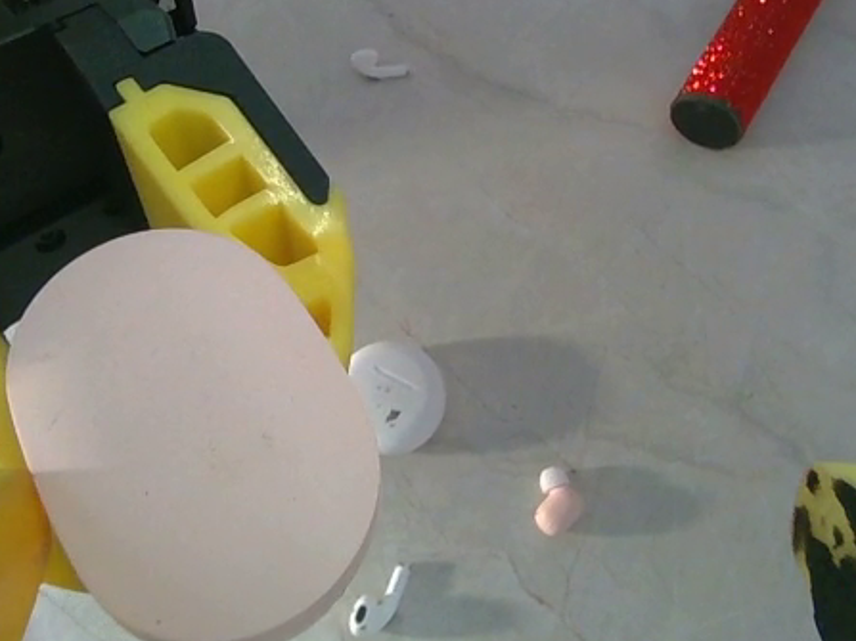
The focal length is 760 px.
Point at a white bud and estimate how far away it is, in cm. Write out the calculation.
Location: (376, 613)
Endpoints: (351, 632), (409, 574)
Span in the image = √((409 - 351)² + (632 - 574)²) = 82 px
Actual span ≈ 3.1 cm
Distance = focal length × actual span / span in the image = 760 × 3.1 / 82 = 28.7 cm
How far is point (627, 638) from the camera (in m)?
0.296
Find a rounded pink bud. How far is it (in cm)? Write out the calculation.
Location: (560, 498)
Endpoints: (558, 467), (558, 534)
Span in the image = 534 - 467 = 67 px
Actual span ≈ 2.7 cm
Distance = focal length × actual span / span in the image = 760 × 2.7 / 67 = 30.6 cm
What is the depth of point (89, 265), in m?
0.106
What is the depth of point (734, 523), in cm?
31.5
